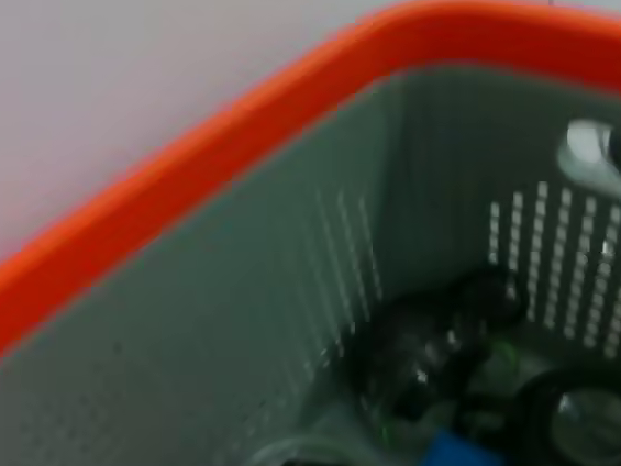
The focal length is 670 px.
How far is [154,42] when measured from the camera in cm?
24.3

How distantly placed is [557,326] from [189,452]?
0.185 meters

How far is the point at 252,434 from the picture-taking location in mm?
329

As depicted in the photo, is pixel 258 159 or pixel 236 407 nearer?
pixel 258 159

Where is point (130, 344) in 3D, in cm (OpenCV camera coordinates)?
(-6.6, 4.1, 24.6)

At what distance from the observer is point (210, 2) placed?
25.2cm

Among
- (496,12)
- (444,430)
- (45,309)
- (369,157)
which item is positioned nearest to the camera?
(45,309)

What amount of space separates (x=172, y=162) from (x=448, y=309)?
15.7 centimetres

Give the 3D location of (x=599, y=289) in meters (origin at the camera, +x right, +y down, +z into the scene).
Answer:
(0.127, 0.025, 0.300)

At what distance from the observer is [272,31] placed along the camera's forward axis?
0.913 ft

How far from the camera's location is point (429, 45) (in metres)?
0.266

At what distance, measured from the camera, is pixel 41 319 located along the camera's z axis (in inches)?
8.45

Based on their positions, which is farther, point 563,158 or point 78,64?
point 563,158

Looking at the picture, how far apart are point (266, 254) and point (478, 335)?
0.108m

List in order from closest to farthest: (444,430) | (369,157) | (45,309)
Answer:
(45,309) → (369,157) → (444,430)

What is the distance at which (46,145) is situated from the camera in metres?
0.231

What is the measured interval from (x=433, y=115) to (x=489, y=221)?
0.202 feet

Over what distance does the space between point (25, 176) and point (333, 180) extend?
0.393 ft

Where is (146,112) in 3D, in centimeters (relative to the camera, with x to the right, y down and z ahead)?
(-6.2, -4.6, 25.3)

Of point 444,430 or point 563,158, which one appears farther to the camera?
point 444,430

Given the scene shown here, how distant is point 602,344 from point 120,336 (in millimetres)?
220

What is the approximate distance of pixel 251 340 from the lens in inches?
11.60

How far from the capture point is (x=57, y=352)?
0.736ft
